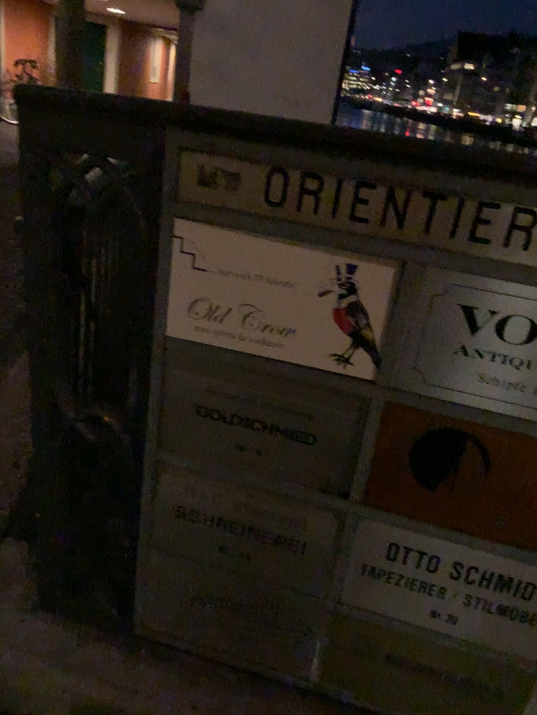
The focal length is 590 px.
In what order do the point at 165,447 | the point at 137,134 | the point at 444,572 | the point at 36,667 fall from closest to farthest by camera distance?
the point at 137,134 < the point at 444,572 < the point at 165,447 < the point at 36,667

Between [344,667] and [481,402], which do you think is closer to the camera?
[481,402]

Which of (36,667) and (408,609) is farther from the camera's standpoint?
(36,667)

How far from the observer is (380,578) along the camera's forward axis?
958 millimetres

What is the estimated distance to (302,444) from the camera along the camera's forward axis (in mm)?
925

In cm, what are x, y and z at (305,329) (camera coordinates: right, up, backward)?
(5, 3, -85)

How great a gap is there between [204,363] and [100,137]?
0.36 m

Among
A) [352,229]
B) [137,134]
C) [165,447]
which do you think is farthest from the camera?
[165,447]

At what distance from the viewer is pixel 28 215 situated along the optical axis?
0.93m

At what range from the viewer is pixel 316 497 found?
37.2 inches

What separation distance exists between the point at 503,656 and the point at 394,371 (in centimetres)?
52

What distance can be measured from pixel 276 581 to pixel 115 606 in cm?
62

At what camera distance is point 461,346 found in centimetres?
79

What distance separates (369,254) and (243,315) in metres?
0.20

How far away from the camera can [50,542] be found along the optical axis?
124 centimetres

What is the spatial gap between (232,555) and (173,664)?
0.31 metres

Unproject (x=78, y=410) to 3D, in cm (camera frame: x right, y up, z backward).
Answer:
(-35, -11, -109)

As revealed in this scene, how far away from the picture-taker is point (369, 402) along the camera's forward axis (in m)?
0.86

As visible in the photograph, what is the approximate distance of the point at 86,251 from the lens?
1.71 m

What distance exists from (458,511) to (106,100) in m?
0.78

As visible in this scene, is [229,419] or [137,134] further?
[229,419]

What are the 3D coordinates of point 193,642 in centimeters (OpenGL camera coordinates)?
(-14, -56, -113)

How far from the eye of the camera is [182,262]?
2.81ft
